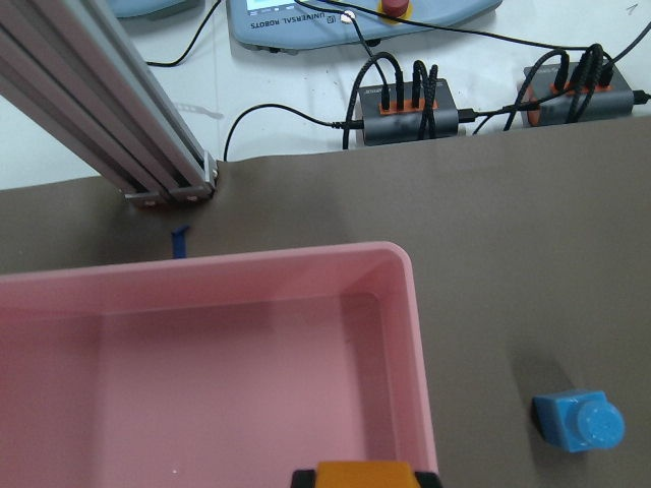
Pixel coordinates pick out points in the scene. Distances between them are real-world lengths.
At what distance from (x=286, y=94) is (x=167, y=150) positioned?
0.848ft

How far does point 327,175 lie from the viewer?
37.9 centimetres

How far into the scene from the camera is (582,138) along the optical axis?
0.378m

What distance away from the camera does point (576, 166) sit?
1.221 ft

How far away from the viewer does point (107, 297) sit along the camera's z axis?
1.015ft

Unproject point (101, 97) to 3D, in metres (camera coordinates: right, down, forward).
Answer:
(-0.115, -0.074, 0.239)

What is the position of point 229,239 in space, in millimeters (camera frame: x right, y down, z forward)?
(-76, -2, 368)

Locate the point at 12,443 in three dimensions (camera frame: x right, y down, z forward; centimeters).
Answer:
(-22.4, 14.4, 33.3)

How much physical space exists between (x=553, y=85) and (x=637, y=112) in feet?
0.304

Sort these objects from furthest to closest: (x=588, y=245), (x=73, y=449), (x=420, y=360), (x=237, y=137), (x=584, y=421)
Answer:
(x=237, y=137) > (x=588, y=245) > (x=73, y=449) > (x=584, y=421) > (x=420, y=360)

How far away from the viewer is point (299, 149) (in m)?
0.506

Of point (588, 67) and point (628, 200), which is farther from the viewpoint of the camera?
point (588, 67)

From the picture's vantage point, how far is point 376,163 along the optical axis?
0.380 meters

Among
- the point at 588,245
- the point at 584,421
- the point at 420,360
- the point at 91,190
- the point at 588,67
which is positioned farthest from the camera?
the point at 588,67

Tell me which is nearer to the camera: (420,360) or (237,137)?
(420,360)

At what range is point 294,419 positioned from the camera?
0.329m

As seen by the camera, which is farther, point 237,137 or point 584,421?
point 237,137

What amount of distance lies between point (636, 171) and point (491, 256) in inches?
5.38

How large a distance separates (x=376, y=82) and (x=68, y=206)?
12.93 inches

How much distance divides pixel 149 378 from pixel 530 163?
0.335 m

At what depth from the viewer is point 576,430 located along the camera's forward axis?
277 mm

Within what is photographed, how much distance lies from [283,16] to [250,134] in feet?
0.440

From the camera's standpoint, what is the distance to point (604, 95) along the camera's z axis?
1.517 feet
